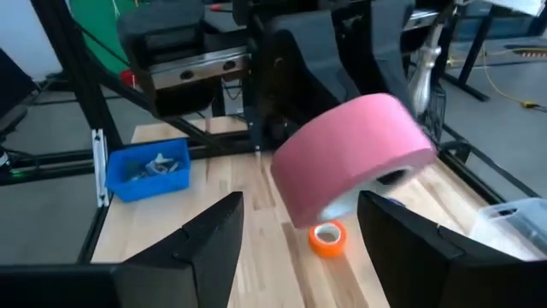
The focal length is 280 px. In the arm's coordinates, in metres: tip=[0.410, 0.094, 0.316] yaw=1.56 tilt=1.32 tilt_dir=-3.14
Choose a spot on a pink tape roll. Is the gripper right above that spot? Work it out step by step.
Pink tape roll: pixel (363, 144)
Going straight down, the gripper lands at: (305, 201)
Gap right in the picture: about 0.018 m
Gap up in the picture: about -0.005 m (measured parallel to the ground, though from here the point appears above the landing spot)
Picture right, in the arm's axes = (cos(yaw), sin(yaw)) = (cos(1.56), sin(1.56)) = (0.011, 1.000)
Picture up, in the arm's axes = (-sin(yaw), cos(yaw)) = (-1.000, 0.011)
Move = gap right * picture right + gap up * picture up = 0.018 * (0.011, 1.000) + (-0.005) * (-1.000, 0.011) = (0.005, 0.018) m
New position = tip + move = (0.410, 0.094) + (0.005, 0.018) = (0.415, 0.112) m
Length of the move = sqrt(0.005^2 + 0.018^2) = 0.019 m
Lined up (within 0.02 m)? 0.019 < 0.02, so yes
